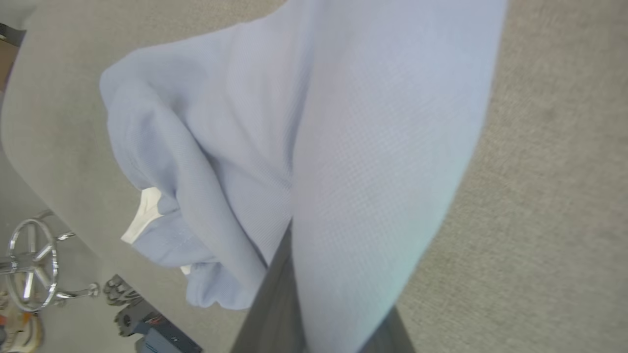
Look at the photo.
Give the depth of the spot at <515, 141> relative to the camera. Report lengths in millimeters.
The camera is 130 mm from the spot at <515, 141>.

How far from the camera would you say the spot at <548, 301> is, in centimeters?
Looks like 11.9 cm.

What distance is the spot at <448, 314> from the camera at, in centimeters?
It's about 13.3 cm away.

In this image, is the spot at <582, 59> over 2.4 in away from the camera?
Yes.

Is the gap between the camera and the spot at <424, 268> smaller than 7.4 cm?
No.

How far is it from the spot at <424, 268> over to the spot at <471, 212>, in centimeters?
4.1 cm

